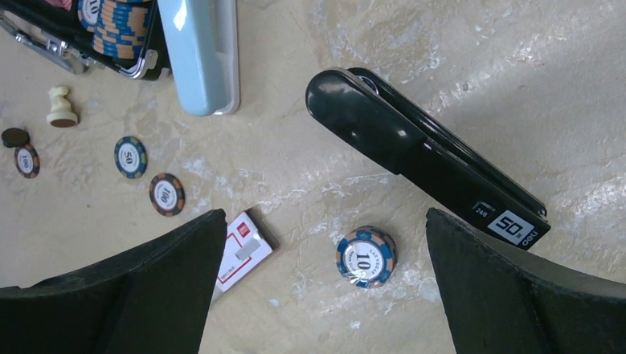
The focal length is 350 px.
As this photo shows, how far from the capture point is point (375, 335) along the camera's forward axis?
0.257 m

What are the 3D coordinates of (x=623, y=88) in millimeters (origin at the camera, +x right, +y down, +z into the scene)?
(164, -47, 175)

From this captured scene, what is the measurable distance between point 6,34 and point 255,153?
1.063 ft

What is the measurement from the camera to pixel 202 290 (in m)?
0.123

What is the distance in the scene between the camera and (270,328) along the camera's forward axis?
296mm

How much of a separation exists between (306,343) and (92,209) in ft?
0.845

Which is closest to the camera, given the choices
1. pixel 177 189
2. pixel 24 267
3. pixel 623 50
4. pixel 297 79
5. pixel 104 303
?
pixel 104 303

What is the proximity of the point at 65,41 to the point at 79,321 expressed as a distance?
30.4 cm

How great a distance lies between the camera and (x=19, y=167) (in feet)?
1.314

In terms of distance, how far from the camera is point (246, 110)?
27.1 cm

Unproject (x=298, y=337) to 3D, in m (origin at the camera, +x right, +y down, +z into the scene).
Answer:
(-0.012, 0.131, 0.286)

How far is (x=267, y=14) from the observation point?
25.1 cm

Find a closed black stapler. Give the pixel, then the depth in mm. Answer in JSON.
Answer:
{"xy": [423, 156], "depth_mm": 164}

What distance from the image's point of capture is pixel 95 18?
0.285 m

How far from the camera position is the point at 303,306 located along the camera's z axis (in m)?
0.279

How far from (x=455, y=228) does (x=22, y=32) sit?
1.433 feet

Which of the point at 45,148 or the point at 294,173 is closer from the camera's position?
the point at 294,173

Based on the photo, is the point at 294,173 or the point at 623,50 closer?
the point at 623,50
